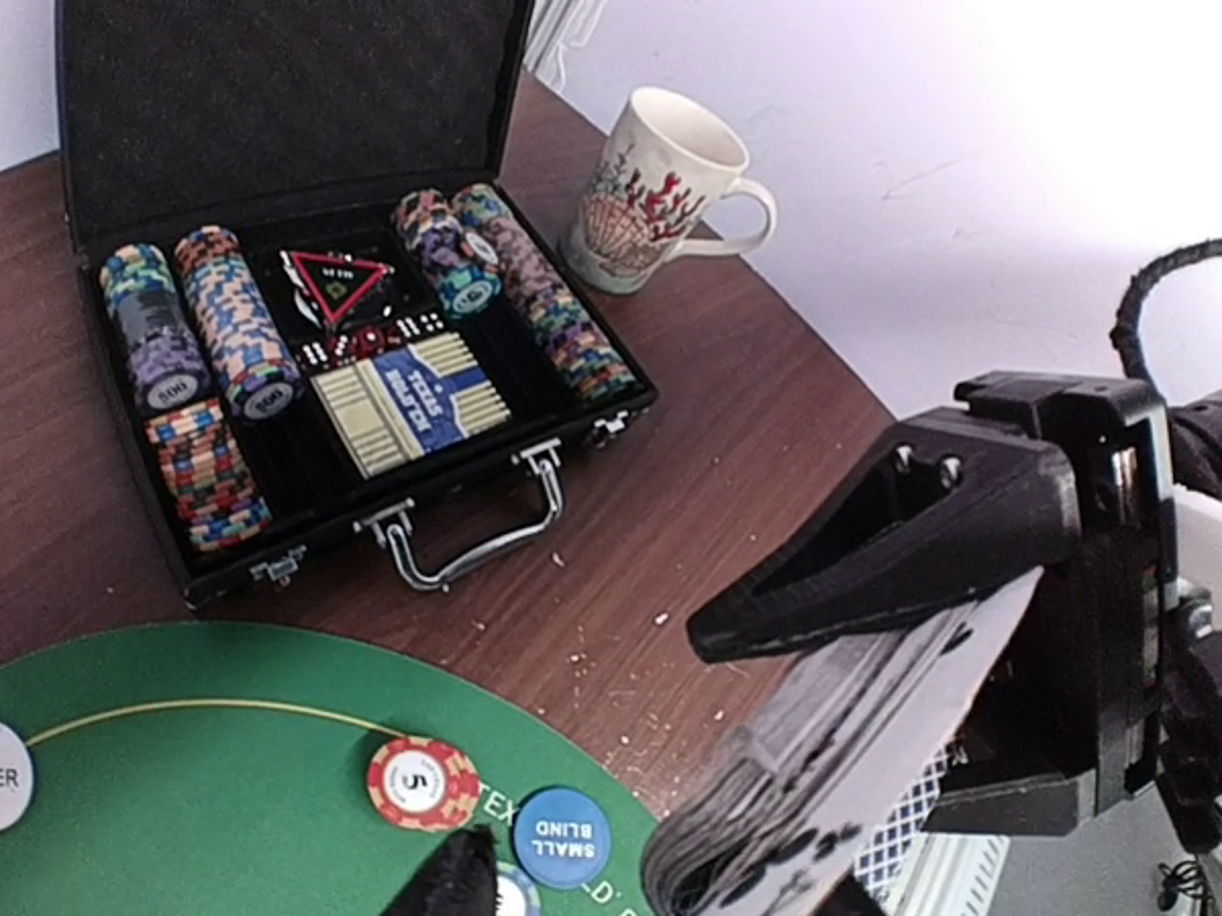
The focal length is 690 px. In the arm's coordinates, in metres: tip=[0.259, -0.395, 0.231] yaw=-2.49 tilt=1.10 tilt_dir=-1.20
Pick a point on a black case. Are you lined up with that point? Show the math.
Black case: at (280, 123)
Spot straight below the gripper: (635, 860)
Offset right in the picture ≈ -0.166 m
Offset up in the picture ≈ 0.354 m
Picture right, in the arm's axes = (cos(yaw), sin(yaw)) = (cos(-2.49), sin(-2.49)) = (-0.795, -0.606)
Picture up, in the arm's axes = (-sin(yaw), cos(yaw)) = (0.606, -0.795)
Move = offset right * picture right + offset up * picture up = -0.166 * (-0.795, -0.606) + 0.354 * (0.606, -0.795) = (0.346, -0.181) m
Target = tip + move = (0.259, -0.395) + (0.346, -0.181) = (0.605, -0.576) m
Length of the move = sqrt(0.346^2 + (-0.181)^2) = 0.390 m
Lined up (within 0.02 m)? 0.390 >= 0.02, so no
